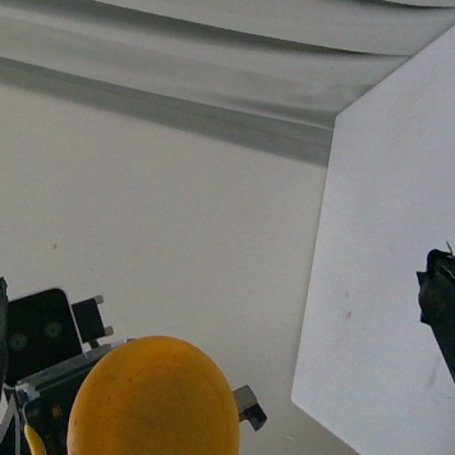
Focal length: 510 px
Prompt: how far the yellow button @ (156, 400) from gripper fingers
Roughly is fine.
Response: It's 0.03 m.

